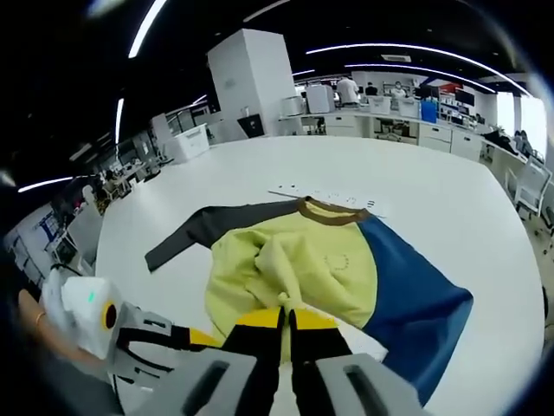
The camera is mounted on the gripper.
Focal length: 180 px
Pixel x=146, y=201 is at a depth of 698mm.
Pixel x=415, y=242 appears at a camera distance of 242mm.
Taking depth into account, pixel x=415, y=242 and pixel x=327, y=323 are 248mm apart.
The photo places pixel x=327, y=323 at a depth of 85mm.
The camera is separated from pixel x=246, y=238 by 275mm.
